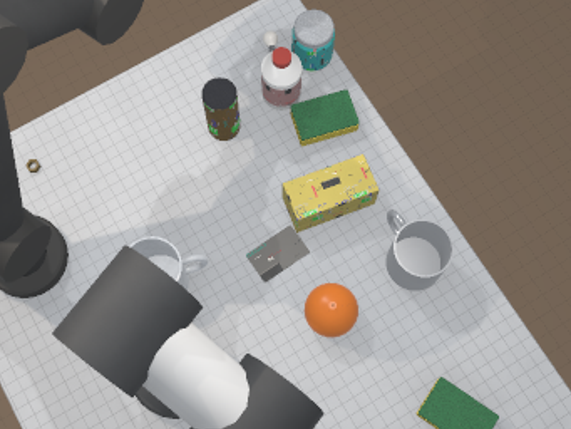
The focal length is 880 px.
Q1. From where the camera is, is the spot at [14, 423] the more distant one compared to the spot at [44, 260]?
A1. yep

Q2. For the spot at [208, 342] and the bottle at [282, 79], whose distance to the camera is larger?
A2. the bottle at [282, 79]

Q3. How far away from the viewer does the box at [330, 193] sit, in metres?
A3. 1.32 meters

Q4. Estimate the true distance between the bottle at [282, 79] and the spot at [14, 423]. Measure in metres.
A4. 1.28 meters

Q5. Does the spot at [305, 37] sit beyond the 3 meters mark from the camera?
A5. nope

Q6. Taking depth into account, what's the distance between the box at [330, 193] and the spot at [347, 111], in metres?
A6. 0.16 meters

